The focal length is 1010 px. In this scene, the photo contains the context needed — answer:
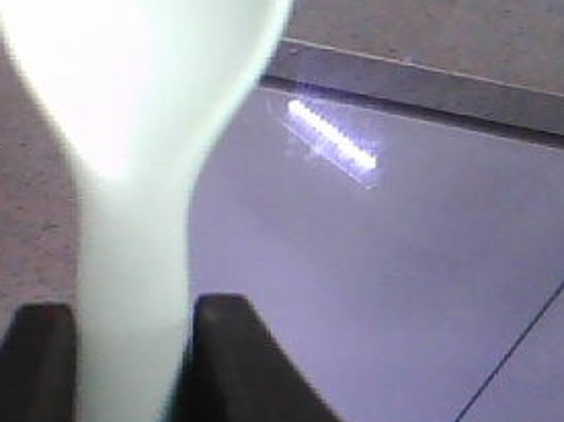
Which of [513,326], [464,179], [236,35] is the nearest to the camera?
[236,35]

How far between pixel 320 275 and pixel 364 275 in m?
0.040

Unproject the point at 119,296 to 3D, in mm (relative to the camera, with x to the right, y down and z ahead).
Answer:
(-18, 10, 116)

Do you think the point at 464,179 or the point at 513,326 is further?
the point at 513,326

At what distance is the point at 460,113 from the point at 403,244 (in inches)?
6.69

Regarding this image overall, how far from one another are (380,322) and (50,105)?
36.64 inches

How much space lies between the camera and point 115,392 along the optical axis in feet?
0.371

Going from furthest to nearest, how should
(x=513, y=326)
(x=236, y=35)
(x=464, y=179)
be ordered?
1. (x=513, y=326)
2. (x=464, y=179)
3. (x=236, y=35)

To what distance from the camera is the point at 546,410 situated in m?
1.127

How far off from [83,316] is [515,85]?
2.329ft

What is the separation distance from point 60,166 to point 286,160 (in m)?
0.272

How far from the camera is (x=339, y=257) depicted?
977 mm

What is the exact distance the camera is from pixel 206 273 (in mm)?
1011

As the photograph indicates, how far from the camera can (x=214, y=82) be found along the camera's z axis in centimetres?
13.4

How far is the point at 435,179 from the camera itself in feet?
2.904

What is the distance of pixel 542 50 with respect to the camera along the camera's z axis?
83.4 centimetres

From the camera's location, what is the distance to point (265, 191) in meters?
0.918

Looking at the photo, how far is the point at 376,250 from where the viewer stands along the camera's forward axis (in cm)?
96.4

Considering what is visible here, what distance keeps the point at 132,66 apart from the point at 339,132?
72.0 cm

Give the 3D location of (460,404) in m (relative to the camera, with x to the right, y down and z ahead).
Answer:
(0.182, 0.201, 1.139)

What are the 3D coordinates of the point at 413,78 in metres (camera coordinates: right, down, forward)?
(0.100, -0.102, 0.800)

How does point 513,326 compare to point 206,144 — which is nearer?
point 206,144

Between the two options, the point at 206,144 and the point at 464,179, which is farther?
the point at 464,179
